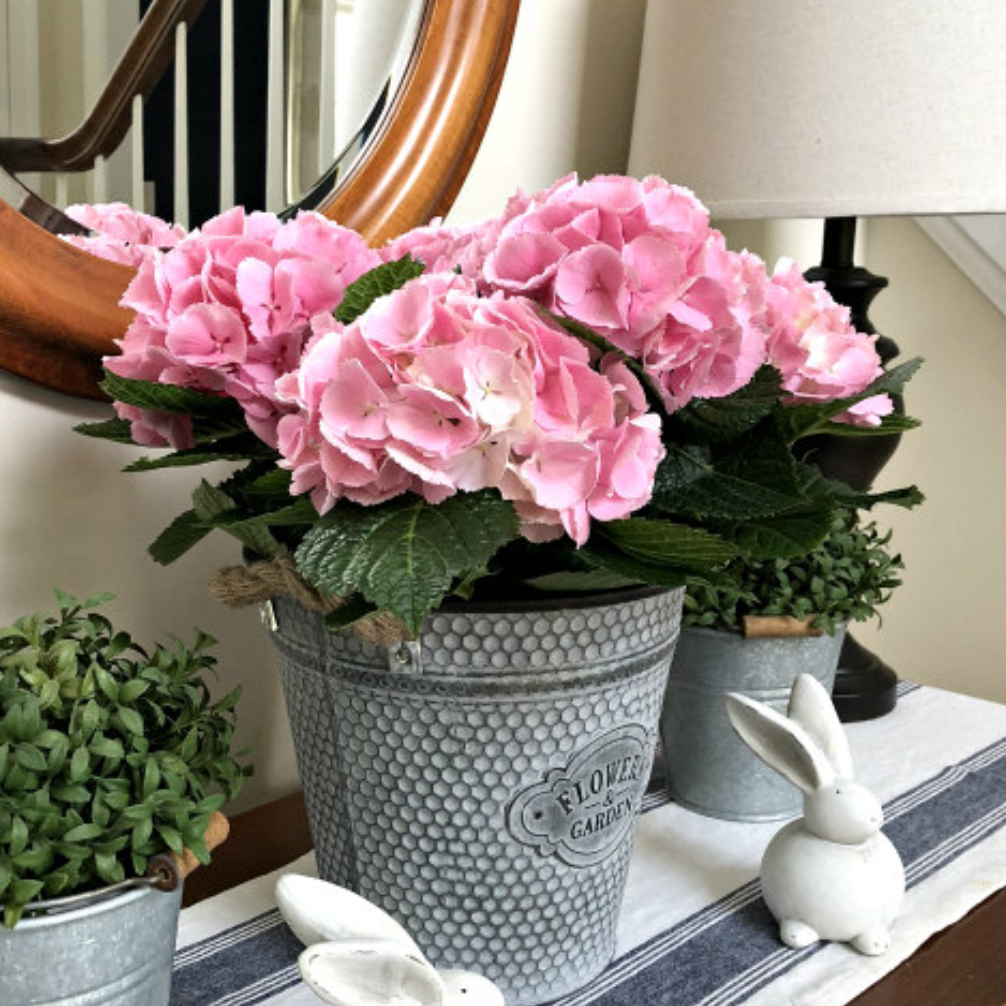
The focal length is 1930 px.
Query: what depth is the boxwood topiary plant at 9,771 at
1) 1277 mm
2) 2143 mm
3) 453 mm
4) 761 mm
Result: 4)
Query: The black lamp base at 854,466 vs the potted hydrangea plant at 485,518, which is nearer the lens?
1) the black lamp base
2) the potted hydrangea plant
Result: 2)
Query: Not the pixel distance, the real one: how far is the black lamp base at 854,466 from the boxwood topiary plant at 9,771?
1) 734 mm
2) 228 mm
3) 1316 mm
4) 410 mm
Result: 1)
